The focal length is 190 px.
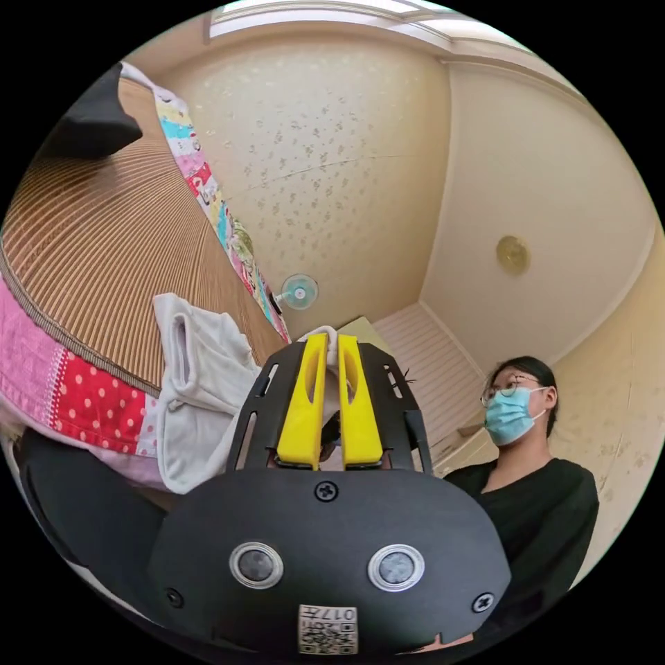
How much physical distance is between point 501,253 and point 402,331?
2060 millimetres

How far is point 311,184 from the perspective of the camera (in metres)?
1.39

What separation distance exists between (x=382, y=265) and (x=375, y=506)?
2.78 metres

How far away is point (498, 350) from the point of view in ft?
7.62

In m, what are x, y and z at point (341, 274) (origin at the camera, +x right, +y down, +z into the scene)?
(0.074, -0.819, 2.368)

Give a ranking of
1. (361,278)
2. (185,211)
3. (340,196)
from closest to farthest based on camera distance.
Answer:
(185,211)
(340,196)
(361,278)

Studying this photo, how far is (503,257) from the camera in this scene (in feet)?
5.46

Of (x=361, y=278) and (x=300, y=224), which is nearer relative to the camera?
(x=300, y=224)

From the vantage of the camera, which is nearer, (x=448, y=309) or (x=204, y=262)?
(x=204, y=262)

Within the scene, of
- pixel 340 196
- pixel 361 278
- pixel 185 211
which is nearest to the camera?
pixel 185 211

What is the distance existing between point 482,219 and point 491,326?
147.4 centimetres

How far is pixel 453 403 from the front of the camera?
9.058ft

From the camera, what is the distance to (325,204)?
5.213ft

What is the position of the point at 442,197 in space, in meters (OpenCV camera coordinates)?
(1.426, -1.903, 1.953)

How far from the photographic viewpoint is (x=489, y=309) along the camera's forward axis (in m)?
2.22

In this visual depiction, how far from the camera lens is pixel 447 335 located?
10.731 feet

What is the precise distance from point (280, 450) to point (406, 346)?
339.9 cm

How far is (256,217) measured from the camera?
142.7 centimetres

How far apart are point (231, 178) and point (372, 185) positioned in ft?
4.33

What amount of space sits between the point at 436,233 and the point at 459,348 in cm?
200.5

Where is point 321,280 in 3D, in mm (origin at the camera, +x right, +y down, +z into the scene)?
(-172, -725, 2299)

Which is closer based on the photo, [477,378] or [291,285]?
[291,285]

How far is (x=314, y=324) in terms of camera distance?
2.80 metres
